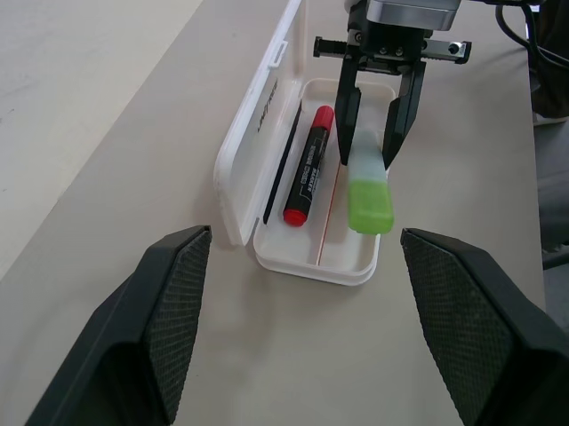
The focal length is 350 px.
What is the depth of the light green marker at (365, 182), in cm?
20.3
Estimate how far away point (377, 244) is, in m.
0.239
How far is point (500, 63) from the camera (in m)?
0.332
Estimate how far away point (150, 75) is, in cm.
38.5
